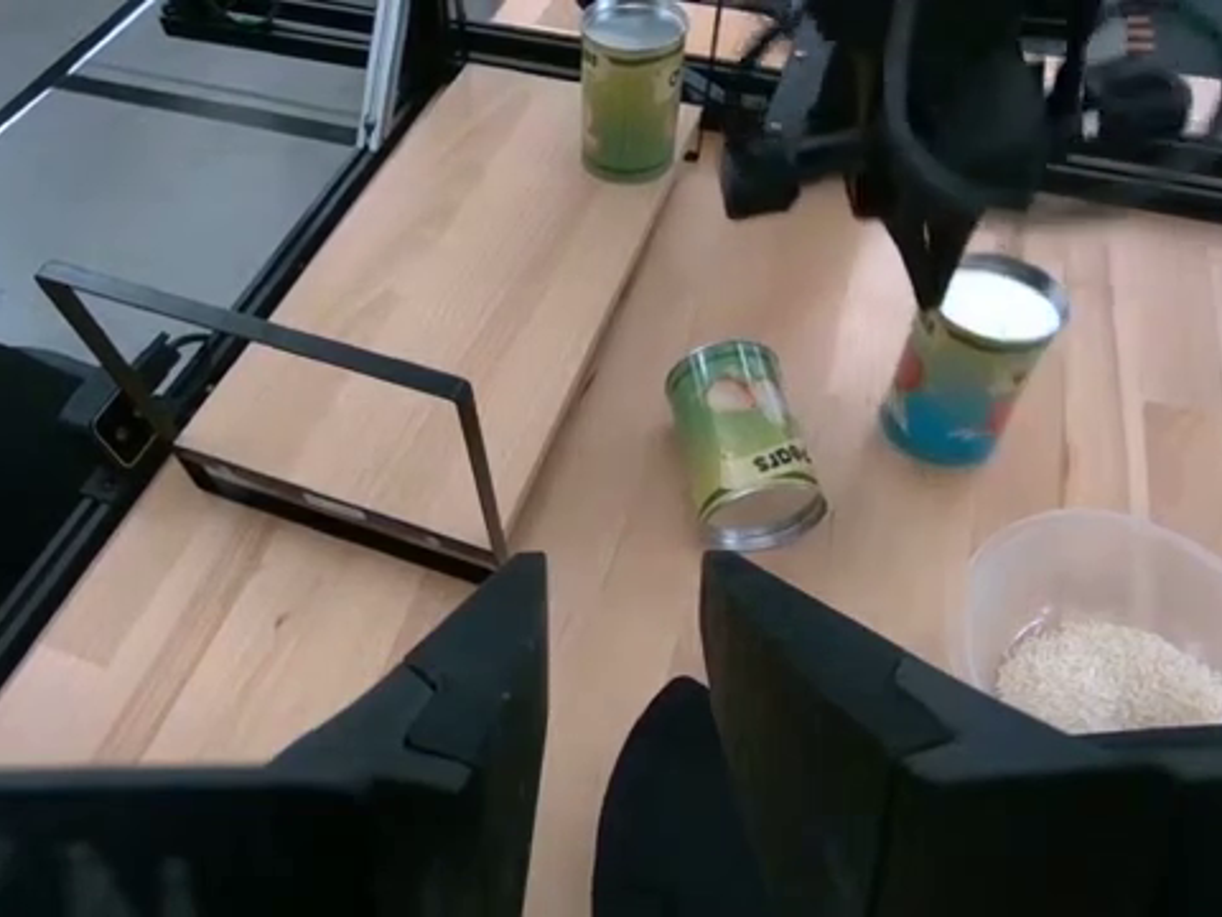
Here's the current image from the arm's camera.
1. If objects in the photo were listed from top to bottom, which of the pale-blue-topped can near 978,340 or the green-labelled can near 757,497 would come later?
the green-labelled can
2. If the aim is to nudge the green-labelled can near 757,497 so it ends up further from the pale-blue-topped can near 978,340, should the gripper contact the green-labelled can near 757,497 on its left or right side from the camera's perspective?
right
3. With pixel x growing to the right, is the x of the pale-blue-topped can near 978,340 minus the x of the green-labelled can near 757,497 negative or positive?
positive
